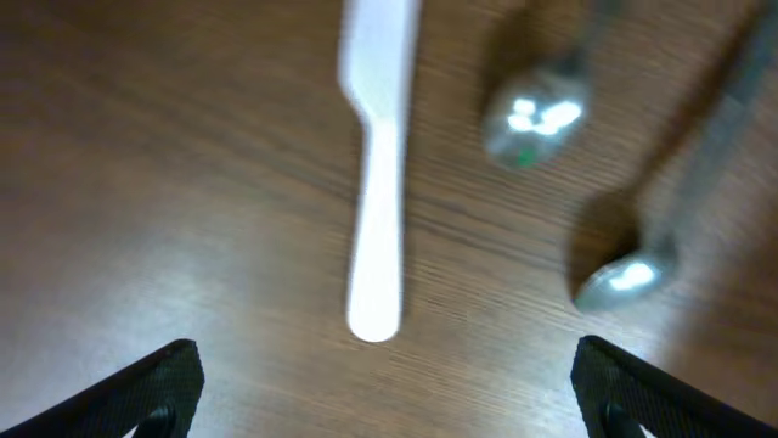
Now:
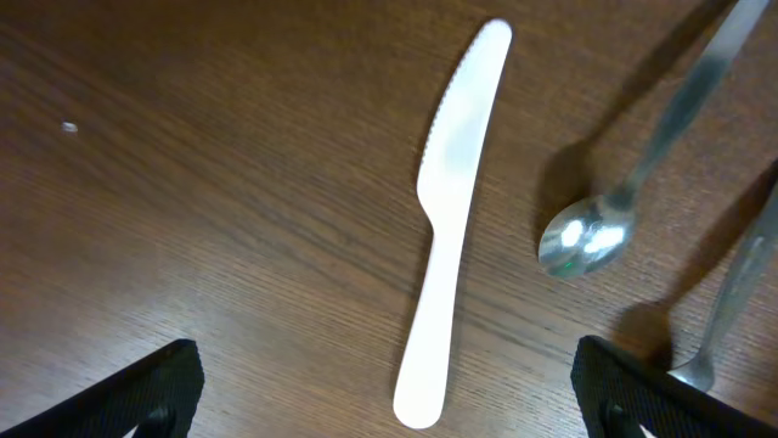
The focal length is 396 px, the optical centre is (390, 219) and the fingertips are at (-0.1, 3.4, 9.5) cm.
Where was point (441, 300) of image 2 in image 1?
[386, 205]
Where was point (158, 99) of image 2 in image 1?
out of view
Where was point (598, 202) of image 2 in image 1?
[546, 77]
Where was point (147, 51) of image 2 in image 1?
out of view
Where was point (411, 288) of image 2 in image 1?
[353, 196]
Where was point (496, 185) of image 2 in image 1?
[434, 67]
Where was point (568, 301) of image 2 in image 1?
[525, 195]
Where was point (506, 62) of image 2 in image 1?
out of view
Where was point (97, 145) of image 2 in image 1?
out of view
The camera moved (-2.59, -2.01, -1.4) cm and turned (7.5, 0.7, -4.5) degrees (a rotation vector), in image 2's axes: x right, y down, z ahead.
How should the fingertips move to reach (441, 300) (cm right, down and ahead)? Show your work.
In image 1: (386, 205)
Lens distortion: small
With the camera's turn undone = (386, 205) rotated by (-7.5, -0.7, 4.5) degrees = (380, 256)
Disparity in x = 380 − 441 = -61 px
Pixels from centre = 380 − 390 = -10 px
Depth = (focal length × move right − pixels from centre × move ahead) ÷ disparity = (396 × (-2.59) − (-10) × (-1.4)) ÷ (-61) = (-1025.64 − 14) ÷ (-61) = -1039.64 ÷ (-61) = 17.0 cm
Right of the camera = (x − centre x) × depth ÷ focal length = (441 − 390) × 17.0 ÷ 396 = 2.2 cm
Down from the camera = (y − centre y) × depth ÷ focal length = (300 − 219) × 17.0 ÷ 396 = 3.5 cm
From the fingertips = (right, down, depth) − fingertips = (2.2, 3.5, 17.0) − (-0.1, 3.4, 9.5) = (2.3, 0.1, 7.5) cm
Between the fingers? no
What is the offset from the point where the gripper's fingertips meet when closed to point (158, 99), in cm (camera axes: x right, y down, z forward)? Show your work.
In image 1: out of view, so can't triangulate
Estimated depth ≈ 16.8 cm
Right of the camera = (x − centre x) × depth ÷ focal length = (158 − 390) × 16.8 ÷ 396 = -9.8 cm
Down from the camera = (y − centre y) × depth ÷ focal length = (99 − 219) × 16.8 ÷ 396 = -5.1 cm
From the fingertips = (right, down, depth) − fingertips = (-9.8, -5.1, 16.8) − (-0.1, 3.4, 9.5) = (-9.7, -8.5, 7.3) cm
Between the fingers? no
